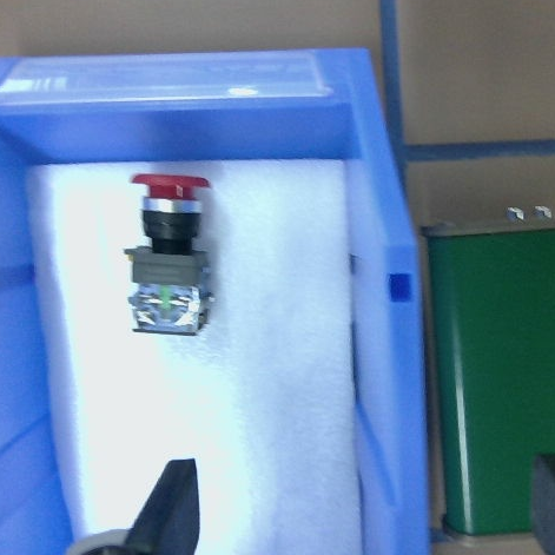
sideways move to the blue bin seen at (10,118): 15.8 cm left
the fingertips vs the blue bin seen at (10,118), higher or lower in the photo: lower
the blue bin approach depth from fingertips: 10.8 cm
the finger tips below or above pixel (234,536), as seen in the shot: above
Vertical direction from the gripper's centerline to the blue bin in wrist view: up
